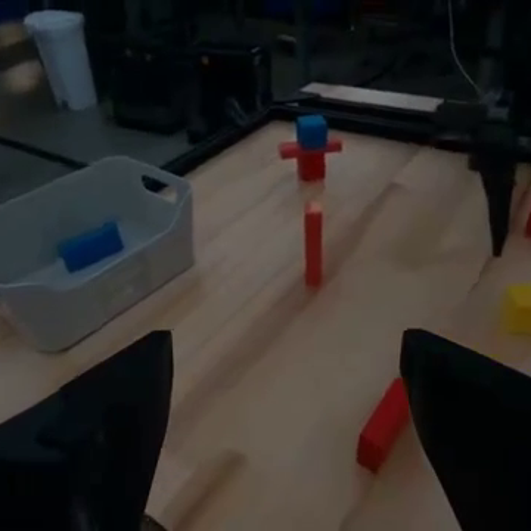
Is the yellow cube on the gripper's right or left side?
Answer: Right
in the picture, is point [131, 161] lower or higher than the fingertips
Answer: Higher
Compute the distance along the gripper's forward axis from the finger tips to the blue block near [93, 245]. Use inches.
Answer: 14.8 inches
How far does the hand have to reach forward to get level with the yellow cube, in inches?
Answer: 9.2 inches
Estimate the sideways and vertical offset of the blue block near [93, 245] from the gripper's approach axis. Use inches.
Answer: Left 6.7 inches, down 3.5 inches
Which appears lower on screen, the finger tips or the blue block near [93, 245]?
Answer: The finger tips
